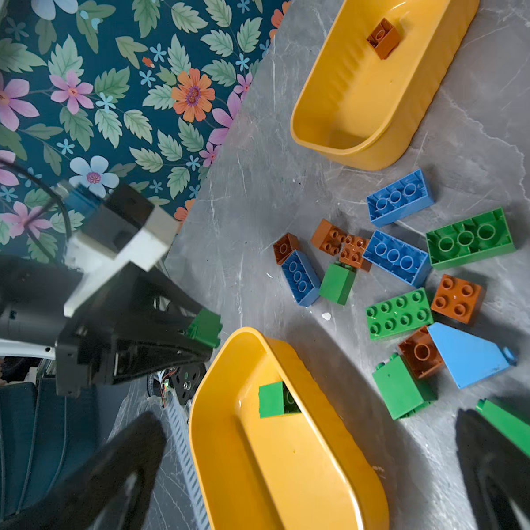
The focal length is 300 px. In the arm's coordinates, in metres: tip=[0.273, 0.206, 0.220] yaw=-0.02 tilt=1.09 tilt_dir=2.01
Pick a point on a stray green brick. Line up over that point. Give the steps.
Stray green brick: at (408, 394)
Spot straight below the gripper: (469, 413)
Offset right in the picture ≈ -0.035 m
Offset up in the picture ≈ 0.013 m
Picture right, in the arm's axes = (cos(yaw), sin(yaw)) = (cos(-0.02), sin(-0.02)) = (1.000, -0.020)
Picture up, in the arm's axes = (-sin(yaw), cos(yaw)) = (0.020, 1.000)
Move = offset right × picture right + offset up × picture up = -0.035 × (1.000, -0.020) + 0.013 × (0.020, 1.000) = (-0.035, 0.014) m
New position = tip + move = (0.273, 0.206) + (-0.035, 0.014) = (0.238, 0.220) m
Length of the move = √((-0.035)² + 0.014²) = 0.038 m
Lined up before moving (within 0.02 m)? 0.038 ≥ 0.02, so no
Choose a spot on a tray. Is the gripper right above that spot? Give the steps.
Tray: at (284, 470)
Spot straight below the gripper: (469, 413)
Offset right in the picture ≈ -0.204 m
Offset up in the picture ≈ -0.055 m
Picture right, in the arm's axes = (cos(yaw), sin(yaw)) = (cos(-0.02), sin(-0.02)) = (1.000, -0.020)
Picture up, in the arm's axes = (-sin(yaw), cos(yaw)) = (0.020, 1.000)
Move = offset right × picture right + offset up × picture up = -0.204 × (1.000, -0.020) + (-0.055) × (0.020, 1.000) = (-0.205, -0.051) m
New position = tip + move = (0.273, 0.206) + (-0.205, -0.051) = (0.068, 0.155) m
Length of the move = √((-0.205)² + (-0.051)²) = 0.211 m
Lined up (within 0.02 m)? 0.211 ≥ 0.02, so no
